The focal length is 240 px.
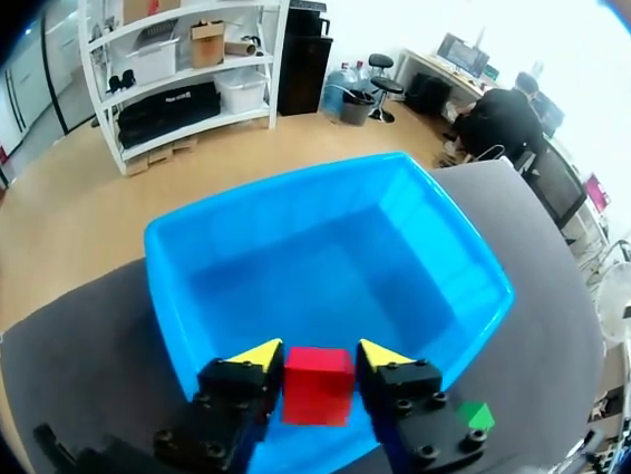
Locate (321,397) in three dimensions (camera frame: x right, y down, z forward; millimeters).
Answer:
(2, 68, 83)

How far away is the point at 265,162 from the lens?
4.350 ft

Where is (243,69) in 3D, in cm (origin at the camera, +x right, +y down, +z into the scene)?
(-51.5, -121.1, 131.5)

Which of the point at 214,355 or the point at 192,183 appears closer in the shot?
the point at 214,355

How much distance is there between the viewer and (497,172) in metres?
0.404

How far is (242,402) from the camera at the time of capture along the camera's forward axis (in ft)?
0.202

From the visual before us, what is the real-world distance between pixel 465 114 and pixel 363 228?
1.825 metres

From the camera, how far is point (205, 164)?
1.255 m

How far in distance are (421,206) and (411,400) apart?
0.178 metres

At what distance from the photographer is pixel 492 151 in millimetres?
1208

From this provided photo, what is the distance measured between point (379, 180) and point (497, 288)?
0.143 meters

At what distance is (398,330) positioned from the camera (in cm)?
17.8

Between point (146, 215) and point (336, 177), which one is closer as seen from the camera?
point (336, 177)

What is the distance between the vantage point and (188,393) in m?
0.077

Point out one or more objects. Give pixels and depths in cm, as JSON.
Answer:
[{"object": "small red cube", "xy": [318, 387], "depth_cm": 8.4}]

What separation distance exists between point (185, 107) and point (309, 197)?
147.3 centimetres

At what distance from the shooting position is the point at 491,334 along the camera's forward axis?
114 mm

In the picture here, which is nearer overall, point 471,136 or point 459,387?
point 459,387
